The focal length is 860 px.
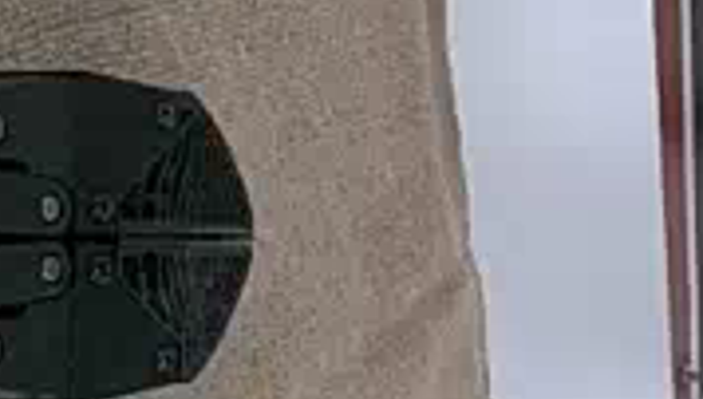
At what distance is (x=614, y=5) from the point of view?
0.436 metres

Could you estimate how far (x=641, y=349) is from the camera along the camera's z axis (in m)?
0.522

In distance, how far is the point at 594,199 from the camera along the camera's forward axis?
0.441m

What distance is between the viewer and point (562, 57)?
398 millimetres

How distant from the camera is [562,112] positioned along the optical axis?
15.89 inches

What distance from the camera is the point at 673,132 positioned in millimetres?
2993

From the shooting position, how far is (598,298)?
46.1 cm

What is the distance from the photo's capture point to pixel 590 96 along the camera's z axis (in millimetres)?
426
